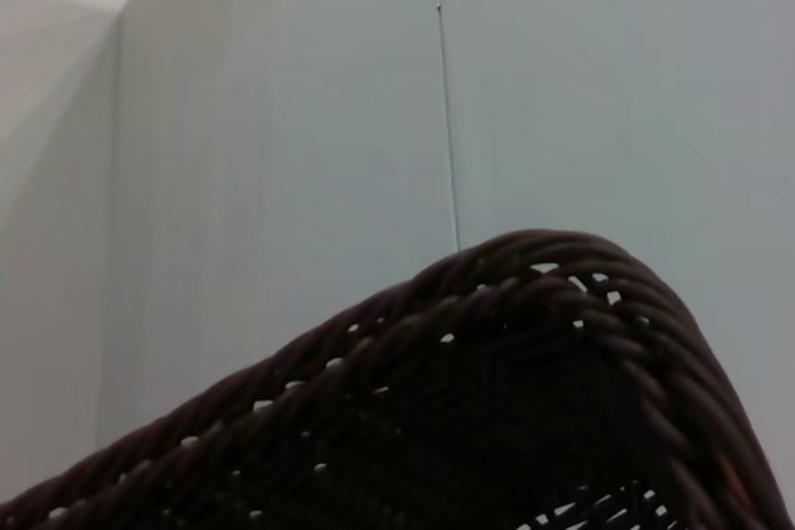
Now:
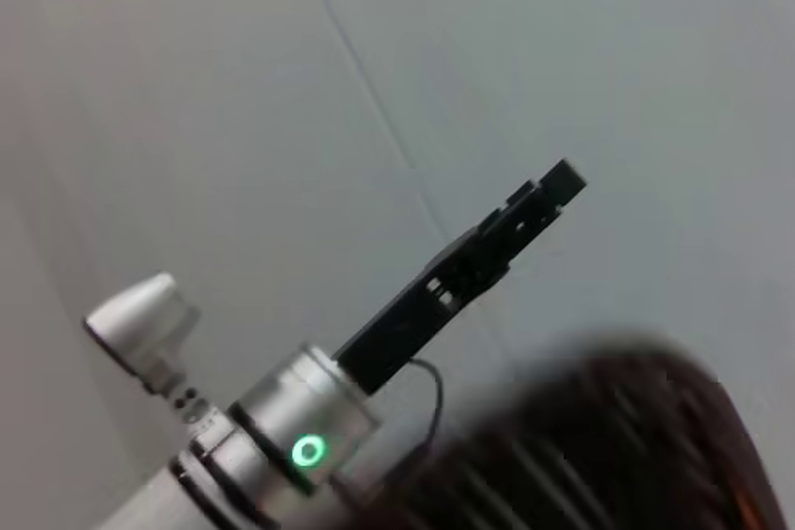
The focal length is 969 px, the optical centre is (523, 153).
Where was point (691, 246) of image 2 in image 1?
out of view
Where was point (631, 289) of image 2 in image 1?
out of view
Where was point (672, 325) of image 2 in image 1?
out of view
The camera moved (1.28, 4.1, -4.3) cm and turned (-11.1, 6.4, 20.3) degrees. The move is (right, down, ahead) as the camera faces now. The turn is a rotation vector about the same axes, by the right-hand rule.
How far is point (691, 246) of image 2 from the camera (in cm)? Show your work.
In image 1: out of view, so can't triangulate
Depth ≈ 63.6 cm
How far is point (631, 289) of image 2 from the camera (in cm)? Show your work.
In image 1: out of view, so can't triangulate
Depth ≈ 66.9 cm
